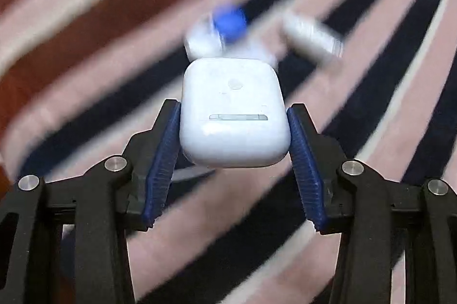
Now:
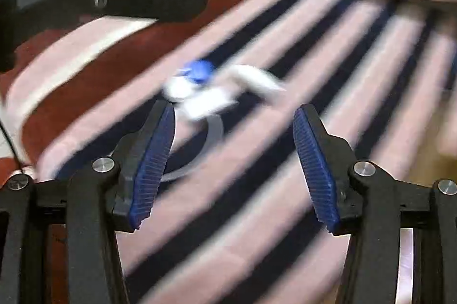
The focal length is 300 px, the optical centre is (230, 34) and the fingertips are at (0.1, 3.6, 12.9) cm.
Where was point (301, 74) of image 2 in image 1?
[359, 35]
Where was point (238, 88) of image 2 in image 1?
[283, 47]
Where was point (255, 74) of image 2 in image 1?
[310, 27]
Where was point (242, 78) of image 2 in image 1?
[291, 32]
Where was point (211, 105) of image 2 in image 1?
[248, 67]
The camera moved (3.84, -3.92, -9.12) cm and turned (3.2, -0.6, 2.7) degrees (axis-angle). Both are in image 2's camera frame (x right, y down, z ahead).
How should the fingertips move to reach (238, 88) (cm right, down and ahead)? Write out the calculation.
In image 1: (283, 47)
Lens distortion: small
Corrected for the turn = (283, 47) rotated by (-3.2, 0.6, -2.7) degrees = (287, 61)
Parallax in x = 287 - 238 = 49 px
Pixels from centre = 287 - 230 = 57 px
Depth = (focal length * move right - pixels from centre * move ahead) / parallax = (300 * 3.84 - 57 * (-9.12)) / 49 = (1152 - (-519.84)) / 49 = 1671.84 / 49 = 34.1 cm
Right of the camera = (x - centre x) * depth / focal length = (238 - 230) * 34.1 / 300 = 0.9 cm
Down from the camera = (y - centre y) * depth / focal length = (88 - 34) * 34.1 / 300 = 6.1 cm
Offset = (right, down, depth) - fingertips = (0.9, 6.1, 34.1) - (0.1, 3.6, 12.9) = (0.8, 2.5, 21.2) cm
Between the fingers? no
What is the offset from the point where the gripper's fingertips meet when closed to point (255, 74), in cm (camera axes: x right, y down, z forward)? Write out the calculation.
In image 1: (310, 27)
Lens distortion: small
Corrected for the turn = (310, 27) rotated by (-3.2, 0.6, -2.7) degrees = (313, 40)
Parallax in x = 313 - 255 = 58 px
Pixels from centre = 313 - 230 = 83 px
Depth = (focal length * move right - pixels from centre * move ahead) / parallax = (300 * 3.84 - 83 * (-9.12)) / 58 = (1152 - (-756.96)) / 58 = 1908.96 / 58 = 32.9 cm
Right of the camera = (x - centre x) * depth / focal length = (255 - 230) * 32.9 / 300 = 2.7 cm
Down from the camera = (y - centre y) * depth / focal length = (74 - 34) * 32.9 / 300 = 4.4 cm
Offset = (right, down, depth) - fingertips = (2.7, 4.4, 32.9) - (0.1, 3.6, 12.9) = (2.6, 0.8, 20.0) cm
Between the fingers? no
